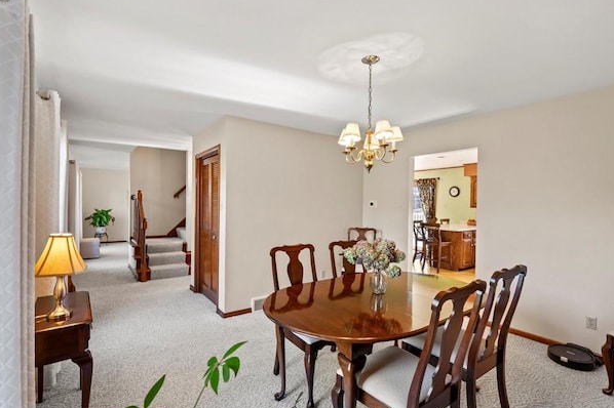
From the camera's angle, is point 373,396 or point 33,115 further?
point 373,396

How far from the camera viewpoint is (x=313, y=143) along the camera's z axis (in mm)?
4488

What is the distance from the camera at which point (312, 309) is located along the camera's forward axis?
6.29ft

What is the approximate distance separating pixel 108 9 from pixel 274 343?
2.84 meters

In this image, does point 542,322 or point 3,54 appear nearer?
point 3,54

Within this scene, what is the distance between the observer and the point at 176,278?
5406 millimetres

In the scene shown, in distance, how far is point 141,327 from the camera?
330cm

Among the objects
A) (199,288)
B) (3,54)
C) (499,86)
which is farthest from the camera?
(199,288)

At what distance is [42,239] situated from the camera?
7.57 ft

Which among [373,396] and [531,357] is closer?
[373,396]

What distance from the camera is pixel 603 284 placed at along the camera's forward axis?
279 cm

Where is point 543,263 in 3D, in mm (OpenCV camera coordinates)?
(2373, 602, 3141)

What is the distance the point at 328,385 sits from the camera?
230 cm

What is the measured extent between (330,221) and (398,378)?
3143 millimetres

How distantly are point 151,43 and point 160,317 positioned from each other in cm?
292

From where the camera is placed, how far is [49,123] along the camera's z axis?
2435mm

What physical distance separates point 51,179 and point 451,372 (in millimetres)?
3040

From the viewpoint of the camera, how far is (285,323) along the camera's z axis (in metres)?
1.70

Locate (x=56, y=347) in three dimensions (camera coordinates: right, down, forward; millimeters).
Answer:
(-1348, 772, 1659)

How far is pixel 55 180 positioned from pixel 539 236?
442 cm

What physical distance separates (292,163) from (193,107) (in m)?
1.44

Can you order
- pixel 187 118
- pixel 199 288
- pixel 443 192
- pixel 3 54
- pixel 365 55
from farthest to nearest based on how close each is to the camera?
1. pixel 443 192
2. pixel 199 288
3. pixel 187 118
4. pixel 365 55
5. pixel 3 54

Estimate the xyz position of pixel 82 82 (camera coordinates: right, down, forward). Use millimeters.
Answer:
(-1967, -1067, 2716)
